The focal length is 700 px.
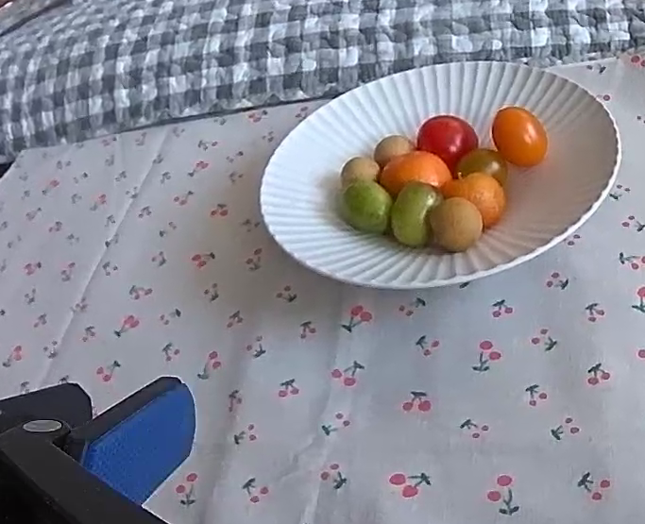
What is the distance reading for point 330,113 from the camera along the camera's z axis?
47.5 cm

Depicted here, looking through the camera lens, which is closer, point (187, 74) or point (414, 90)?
point (414, 90)

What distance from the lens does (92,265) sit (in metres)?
0.494

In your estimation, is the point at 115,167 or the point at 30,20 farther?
the point at 30,20

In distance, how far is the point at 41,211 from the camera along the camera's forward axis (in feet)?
1.867

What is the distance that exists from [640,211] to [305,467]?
237 millimetres

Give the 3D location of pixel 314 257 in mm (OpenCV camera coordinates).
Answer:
(-5, -2, 373)

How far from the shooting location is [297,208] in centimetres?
41.7

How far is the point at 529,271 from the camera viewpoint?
0.374m

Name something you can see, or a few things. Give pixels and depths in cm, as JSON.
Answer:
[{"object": "white bowl", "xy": [556, 118], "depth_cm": 41.9}]

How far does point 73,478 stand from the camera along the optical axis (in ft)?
0.262

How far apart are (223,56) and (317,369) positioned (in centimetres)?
33.1

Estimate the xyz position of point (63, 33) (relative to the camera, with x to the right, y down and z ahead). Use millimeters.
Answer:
(-282, -235, 688)

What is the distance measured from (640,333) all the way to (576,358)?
1.39 inches

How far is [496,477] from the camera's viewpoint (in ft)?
0.952

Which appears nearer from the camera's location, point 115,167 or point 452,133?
point 452,133

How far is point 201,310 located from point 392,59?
0.829 ft

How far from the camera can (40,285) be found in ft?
1.622
